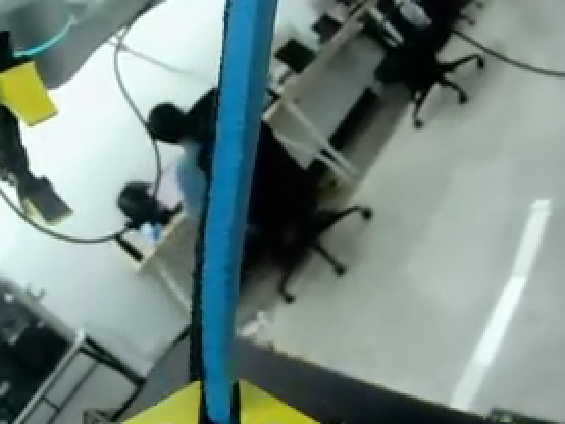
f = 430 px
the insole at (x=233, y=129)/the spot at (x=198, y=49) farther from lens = the spot at (x=198, y=49)
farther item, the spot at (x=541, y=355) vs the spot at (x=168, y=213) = the spot at (x=168, y=213)
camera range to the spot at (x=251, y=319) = 254 cm
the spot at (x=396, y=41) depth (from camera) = 330 cm
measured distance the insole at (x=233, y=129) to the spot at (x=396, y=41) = 365 cm
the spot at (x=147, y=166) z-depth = 298 cm
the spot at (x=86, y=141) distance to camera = 281 cm
